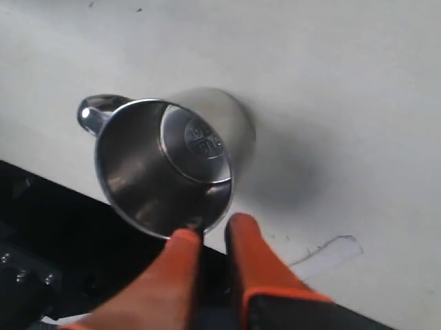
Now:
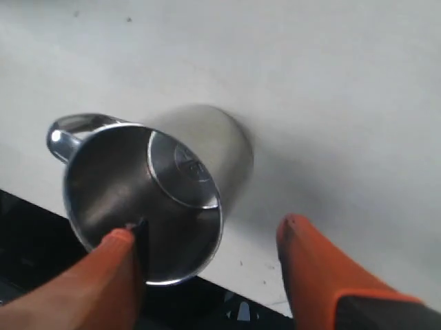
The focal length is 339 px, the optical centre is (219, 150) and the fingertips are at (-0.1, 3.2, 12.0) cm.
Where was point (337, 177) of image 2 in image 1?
[329, 154]
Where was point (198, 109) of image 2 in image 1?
[206, 91]
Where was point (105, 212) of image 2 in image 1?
[127, 182]
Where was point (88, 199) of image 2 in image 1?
[113, 168]
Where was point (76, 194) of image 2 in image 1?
[105, 164]
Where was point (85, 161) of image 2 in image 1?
[112, 134]
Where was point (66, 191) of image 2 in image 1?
[96, 161]
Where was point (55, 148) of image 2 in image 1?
[85, 123]
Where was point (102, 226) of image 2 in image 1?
[125, 193]
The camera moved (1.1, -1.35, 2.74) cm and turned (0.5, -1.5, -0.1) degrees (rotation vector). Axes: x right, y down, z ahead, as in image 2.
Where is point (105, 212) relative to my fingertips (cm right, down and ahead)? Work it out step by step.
Same point in image 1: (127, 182)
Lens distortion: small
Without the rotation = (127, 182) rotated by (-0.5, 1.5, 0.1) degrees = (136, 185)
Disparity in x = 136 − 105 = 31 px
Pixels from centre = 136 − 219 = -83 px
Depth = (focal length × move right − pixels from centre × move ahead) ÷ disparity = (339 × 1.1 − (-83) × 2.74) ÷ 31 = (372.9 − (-227.42)) ÷ 31 = 600.32 ÷ 31 = 19.4 cm
Right of the camera = (x − centre x) × depth ÷ focal length = (105 − 219) × 19.4 ÷ 339 = -6.5 cm
Down from the camera = (y − centre y) × depth ÷ focal length = (212 − 150) × 19.4 ÷ 339 = 3.5 cm
Offset = (right, down, depth) − fingertips = (-6.5, 3.5, 19.4) − (-0.1, 3.2, 12.0) = (-6.4, 0.3, 7.4) cm
Between the fingers? no
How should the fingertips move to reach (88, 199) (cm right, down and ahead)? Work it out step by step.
Same point in image 1: (113, 168)
Lens distortion: small
Without the rotation = (113, 168) rotated by (-0.5, 1.5, 0.1) degrees = (123, 171)
Disparity in x = 123 − 88 = 35 px
Pixels from centre = 123 − 219 = -96 px
Depth = (focal length × move right − pixels from centre × move ahead) ÷ disparity = (339 × 1.1 − (-96) × 2.74) ÷ 35 = (372.9 − (-263.04)) ÷ 35 = 635.94 ÷ 35 = 18.2 cm
Right of the camera = (x − centre x) × depth ÷ focal length = (88 − 219) × 18.2 ÷ 339 = -7.0 cm
Down from the camera = (y − centre y) × depth ÷ focal length = (199 − 150) × 18.2 ÷ 339 = 2.6 cm
Offset = (right, down, depth) − fingertips = (-7.0, 2.6, 18.2) − (-0.1, 3.2, 12.0) = (-6.9, -0.6, 6.2) cm
Between the fingers? no
